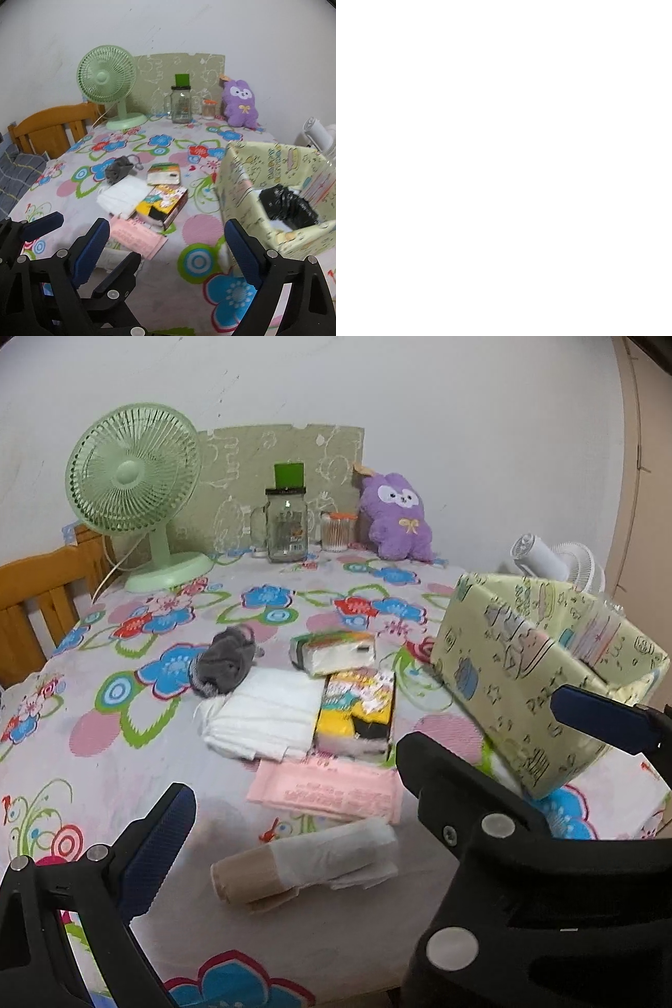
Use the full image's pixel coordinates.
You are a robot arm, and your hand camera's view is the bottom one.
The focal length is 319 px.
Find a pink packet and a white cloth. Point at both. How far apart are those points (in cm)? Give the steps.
Pink packet: at (324, 791), depth ≈ 18.1 cm
White cloth: at (265, 719), depth ≈ 20.1 cm
Offset in the image plane ≈ 5.6 cm
Depth offset = 20.1 − 18.1 = 2.0 cm
Total distance = √(offset in the image plane² + depth offset²) = √(5.6² + 2.0²) = 5.9 cm
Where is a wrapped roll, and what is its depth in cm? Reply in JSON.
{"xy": [303, 864], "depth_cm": 14.2}
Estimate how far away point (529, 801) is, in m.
0.176
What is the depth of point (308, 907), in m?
0.136
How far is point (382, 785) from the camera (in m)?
0.185
